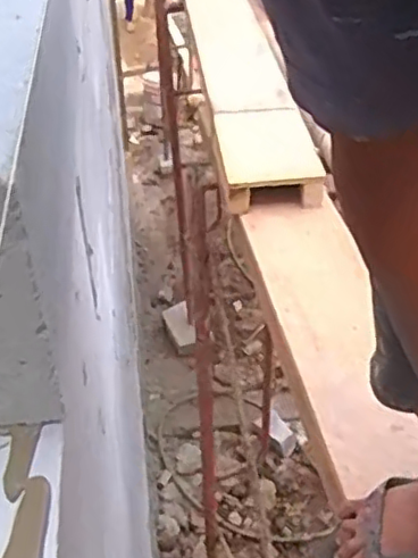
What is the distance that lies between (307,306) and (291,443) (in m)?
1.83

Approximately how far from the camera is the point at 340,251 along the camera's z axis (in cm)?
117.5

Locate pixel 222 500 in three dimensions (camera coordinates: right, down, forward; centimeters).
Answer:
(4.4, 81.2, 258.7)

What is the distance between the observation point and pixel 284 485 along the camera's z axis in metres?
2.67

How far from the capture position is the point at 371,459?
864mm

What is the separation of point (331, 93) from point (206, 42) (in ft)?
6.51

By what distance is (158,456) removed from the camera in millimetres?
2874

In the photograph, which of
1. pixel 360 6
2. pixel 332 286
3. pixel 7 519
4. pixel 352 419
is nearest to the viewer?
pixel 360 6

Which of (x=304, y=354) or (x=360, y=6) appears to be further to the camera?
(x=304, y=354)

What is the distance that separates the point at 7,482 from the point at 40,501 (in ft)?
0.08

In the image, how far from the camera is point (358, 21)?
9.07 inches

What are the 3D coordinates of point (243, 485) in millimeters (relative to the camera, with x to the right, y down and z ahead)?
(126, 774, 2651)

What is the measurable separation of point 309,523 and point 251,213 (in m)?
1.63

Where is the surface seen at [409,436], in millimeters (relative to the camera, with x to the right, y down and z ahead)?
(244, 194, 888)

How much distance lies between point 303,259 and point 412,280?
0.87 meters

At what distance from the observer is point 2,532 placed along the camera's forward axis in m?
0.41

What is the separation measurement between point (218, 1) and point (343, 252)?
129.0 centimetres

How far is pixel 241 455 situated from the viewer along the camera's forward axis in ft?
8.90

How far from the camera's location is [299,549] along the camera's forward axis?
246.6 centimetres

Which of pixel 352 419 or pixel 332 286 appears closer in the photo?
pixel 352 419

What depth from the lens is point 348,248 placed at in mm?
1180

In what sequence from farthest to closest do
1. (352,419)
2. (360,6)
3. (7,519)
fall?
(352,419), (7,519), (360,6)
